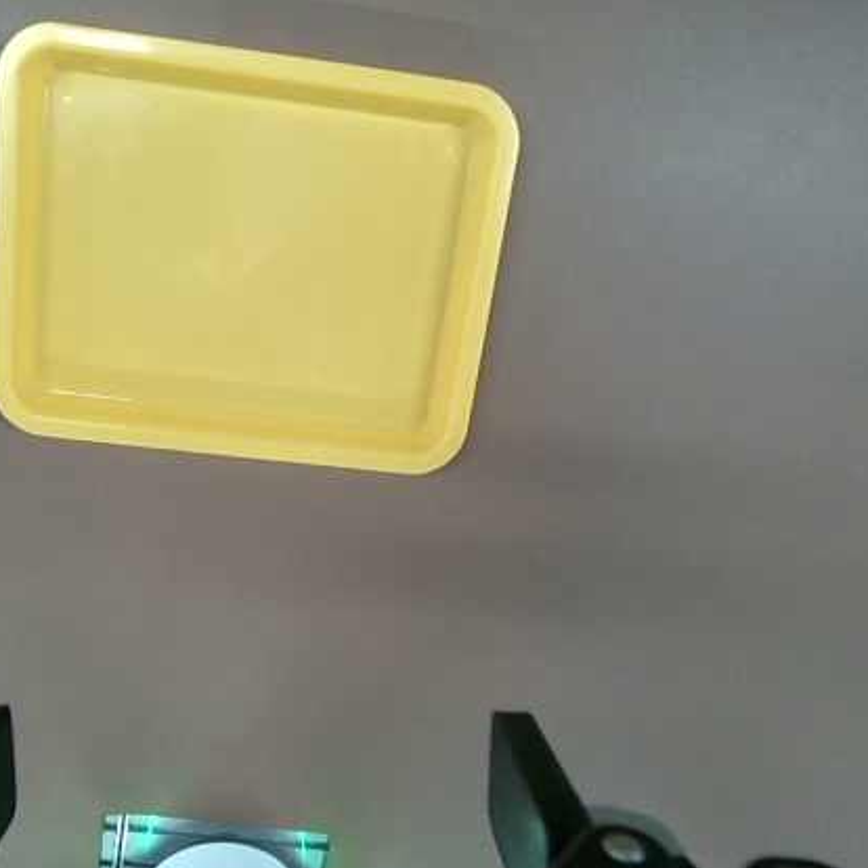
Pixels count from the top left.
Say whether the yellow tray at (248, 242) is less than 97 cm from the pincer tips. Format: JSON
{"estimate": true}
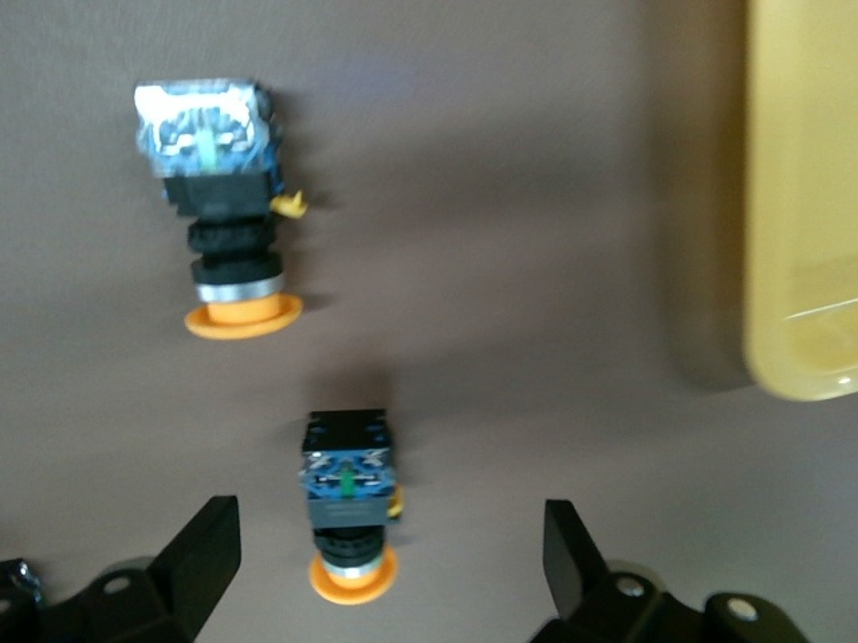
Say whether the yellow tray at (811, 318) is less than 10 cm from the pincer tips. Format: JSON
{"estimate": false}
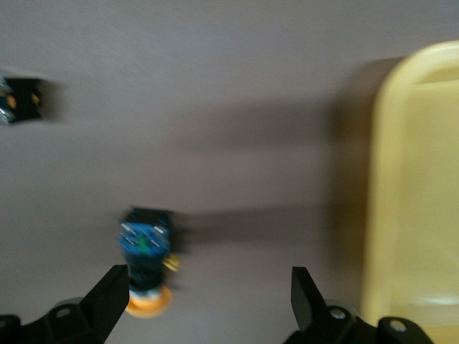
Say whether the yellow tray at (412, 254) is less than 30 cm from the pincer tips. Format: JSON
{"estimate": true}
